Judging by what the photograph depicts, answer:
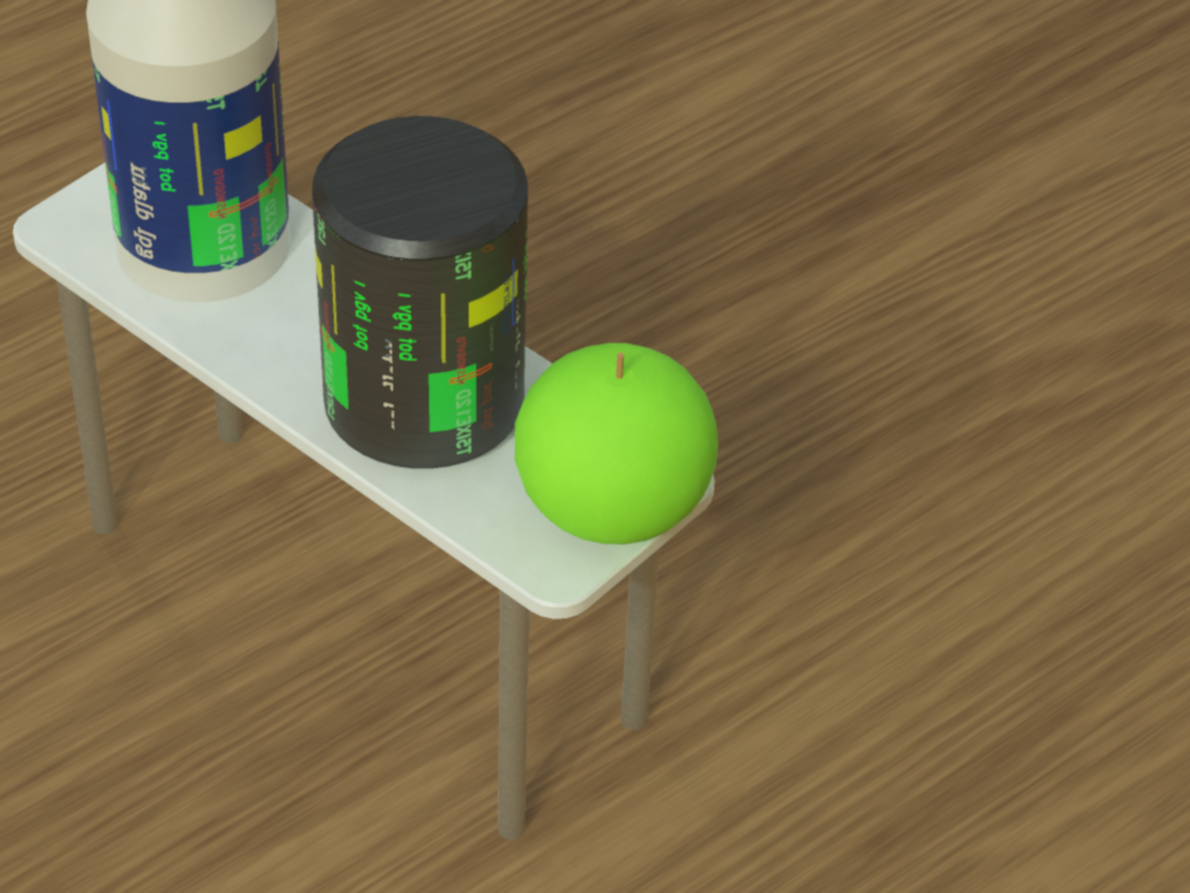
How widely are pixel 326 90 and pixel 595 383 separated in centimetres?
50.3

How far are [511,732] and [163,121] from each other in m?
0.259

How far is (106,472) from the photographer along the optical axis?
116.8 centimetres

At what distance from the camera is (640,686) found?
1.107 m

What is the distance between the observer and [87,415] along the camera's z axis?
1.140 meters

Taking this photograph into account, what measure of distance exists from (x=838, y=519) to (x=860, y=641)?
69 mm

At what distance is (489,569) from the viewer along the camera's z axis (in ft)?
3.198

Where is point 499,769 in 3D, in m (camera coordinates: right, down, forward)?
(-0.037, 0.123, 1.060)

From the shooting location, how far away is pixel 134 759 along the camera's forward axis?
43.64 inches

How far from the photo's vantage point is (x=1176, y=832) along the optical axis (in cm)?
109.9

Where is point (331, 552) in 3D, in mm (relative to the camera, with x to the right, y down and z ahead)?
(-113, 45, 1189)

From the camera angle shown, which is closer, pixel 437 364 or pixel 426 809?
pixel 437 364

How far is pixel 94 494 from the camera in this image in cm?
117.4

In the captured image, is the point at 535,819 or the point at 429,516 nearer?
the point at 429,516

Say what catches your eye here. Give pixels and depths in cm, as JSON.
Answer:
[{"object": "can", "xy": [421, 290], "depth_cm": 93.8}]

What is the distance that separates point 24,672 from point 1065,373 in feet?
1.602

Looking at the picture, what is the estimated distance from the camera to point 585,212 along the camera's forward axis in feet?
4.417

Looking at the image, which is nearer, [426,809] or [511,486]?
[511,486]
